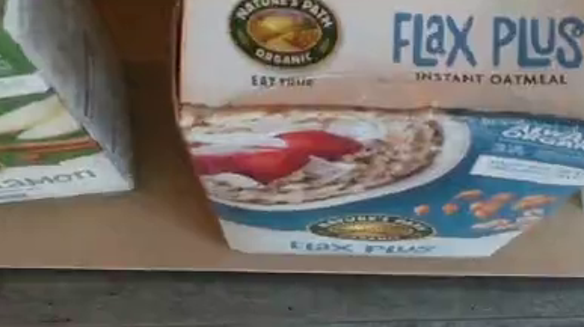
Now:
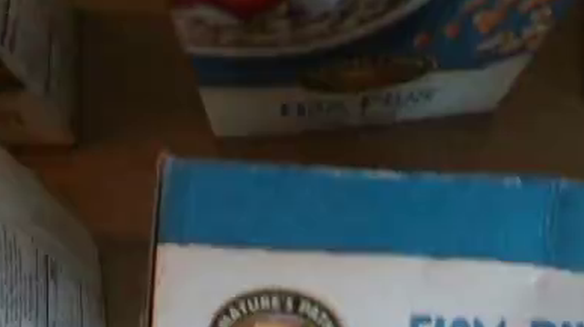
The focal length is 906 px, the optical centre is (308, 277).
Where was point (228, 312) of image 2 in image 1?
[244, 5]
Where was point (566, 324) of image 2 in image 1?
[523, 19]
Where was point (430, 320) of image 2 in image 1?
[411, 17]
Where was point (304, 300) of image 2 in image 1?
out of view
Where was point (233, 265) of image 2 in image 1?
out of view
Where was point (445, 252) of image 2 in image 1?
out of view
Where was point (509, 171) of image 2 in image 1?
hidden
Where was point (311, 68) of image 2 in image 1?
out of view
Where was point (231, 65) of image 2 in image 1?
out of view
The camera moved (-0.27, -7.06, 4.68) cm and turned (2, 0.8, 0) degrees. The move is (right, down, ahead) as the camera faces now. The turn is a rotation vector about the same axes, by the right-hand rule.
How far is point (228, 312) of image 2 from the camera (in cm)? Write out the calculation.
Match in image 1: (244, 5)
Lens distortion: small
With the camera's turn undone = (244, 5) rotated by (-2, -0.8, 0) degrees = (232, 39)
Disparity in y = 39 - 312 = -273 px
Pixels from centre = 39 - 277 = -238 px
Depth = (focal length * move down - pixels from centre * move ahead) / disparity = (906 * (-7.06) - (-238) * 4.68) / (-273) = (-6396.36 - (-1113.84)) / (-273) = -5282.52 / (-273) = 19.3 cm
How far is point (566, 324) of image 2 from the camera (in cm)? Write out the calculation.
Match in image 1: (523, 19)
Lens distortion: small
With the camera's turn undone = (523, 19) rotated by (-2, -0.8, 0) degrees = (508, 54)
Disparity in y = 54 - 324 = -270 px
Pixels from centre = 54 - 277 = -223 px
Depth = (focal length * move down - pixels from centre * move ahead) / disparity = (906 * (-7.06) - (-223) * 4.68) / (-270) = (-6396.36 - (-1043.64)) / (-270) = -5352.72 / (-270) = 19.8 cm
